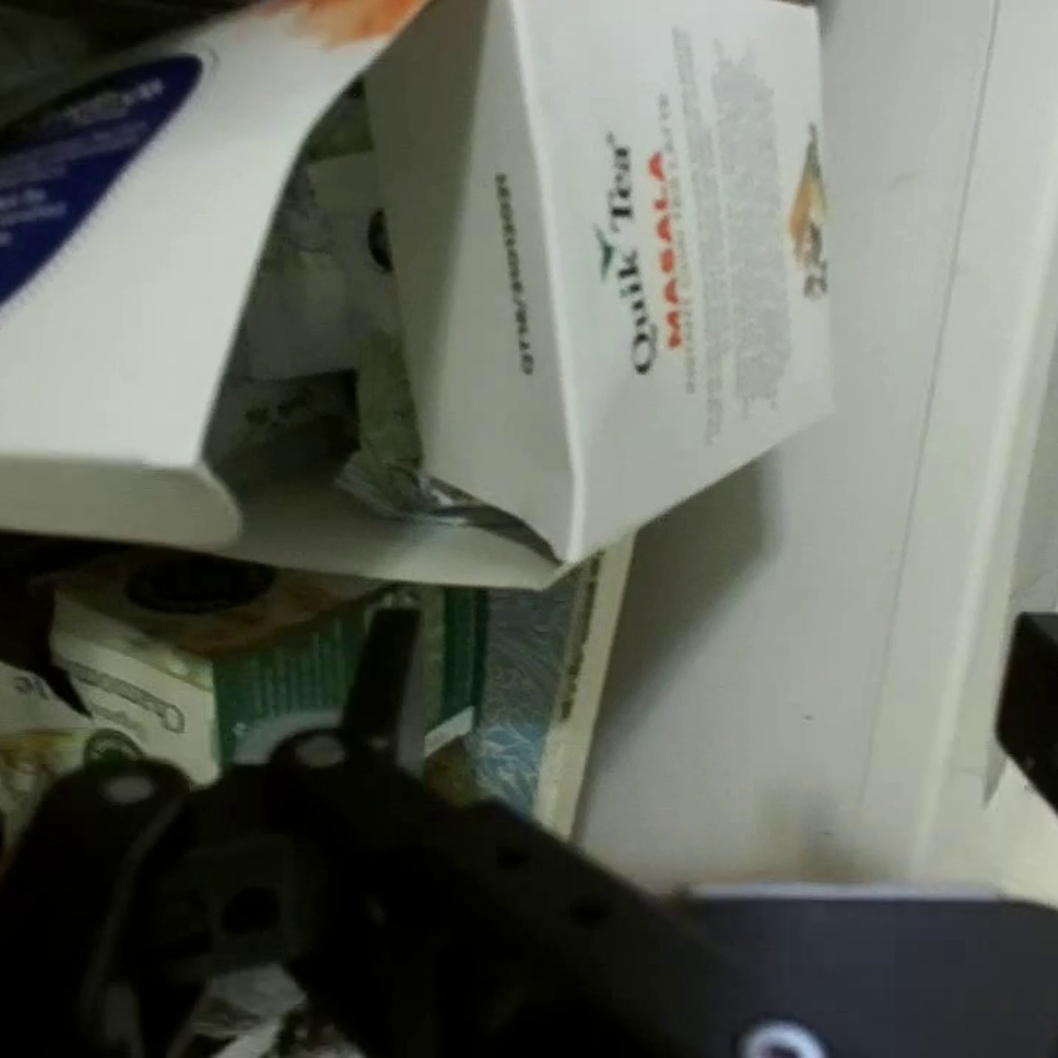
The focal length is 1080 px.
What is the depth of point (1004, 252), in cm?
32.8
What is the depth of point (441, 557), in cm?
22.3
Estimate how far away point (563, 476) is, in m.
0.18
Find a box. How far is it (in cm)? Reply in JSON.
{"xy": [204, 644], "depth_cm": 28.1}
